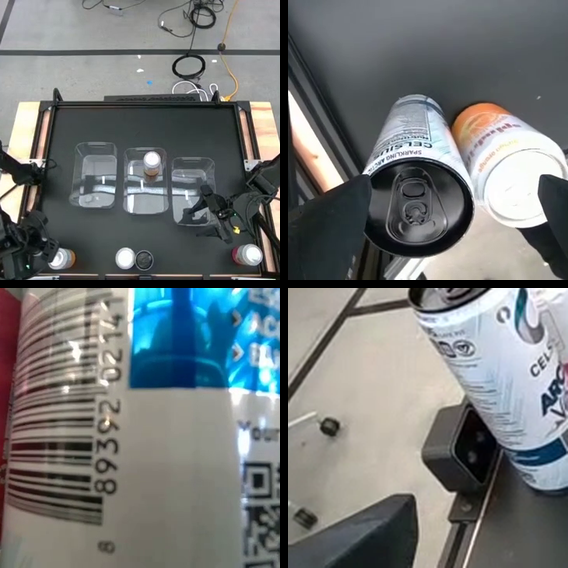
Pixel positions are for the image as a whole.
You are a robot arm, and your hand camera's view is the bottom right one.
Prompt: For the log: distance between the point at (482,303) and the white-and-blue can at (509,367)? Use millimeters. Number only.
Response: 37

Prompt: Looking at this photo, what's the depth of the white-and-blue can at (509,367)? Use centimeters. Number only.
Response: 27.3

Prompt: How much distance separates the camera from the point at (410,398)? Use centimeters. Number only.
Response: 191.7

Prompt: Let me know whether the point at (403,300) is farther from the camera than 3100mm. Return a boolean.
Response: false

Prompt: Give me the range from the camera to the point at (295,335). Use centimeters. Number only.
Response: 274.9

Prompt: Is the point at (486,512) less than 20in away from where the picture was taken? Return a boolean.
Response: true

